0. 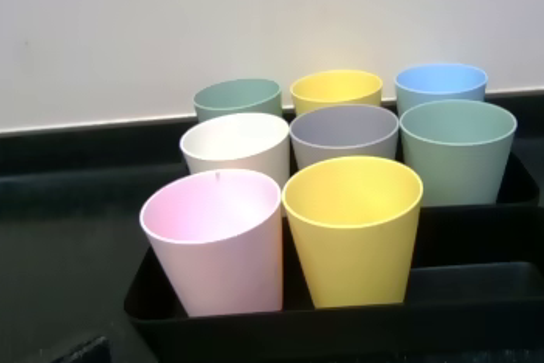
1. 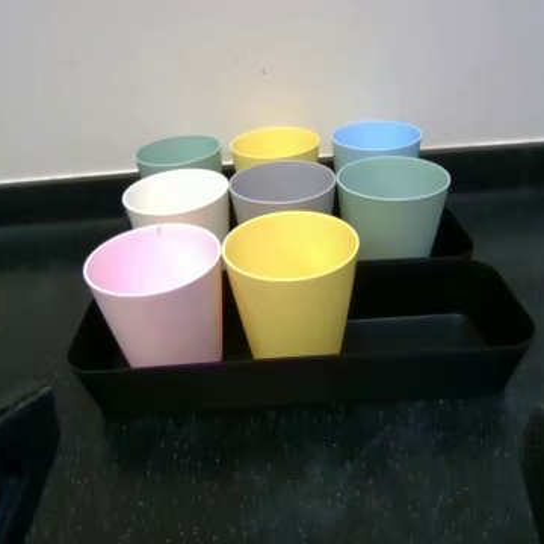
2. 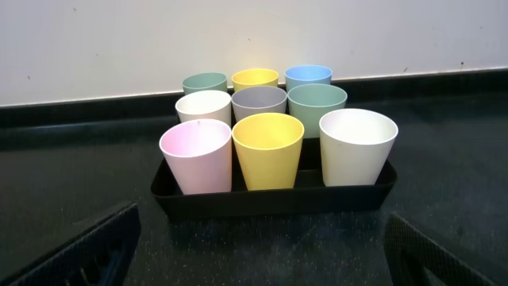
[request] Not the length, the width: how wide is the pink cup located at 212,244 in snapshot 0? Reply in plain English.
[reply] About 6.9 cm.
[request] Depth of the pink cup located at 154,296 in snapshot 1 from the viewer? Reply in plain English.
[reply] The pink cup located at 154,296 in snapshot 1 sits about 25.1 cm away.
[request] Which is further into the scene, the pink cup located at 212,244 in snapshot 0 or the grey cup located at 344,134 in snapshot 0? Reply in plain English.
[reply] It's the grey cup.
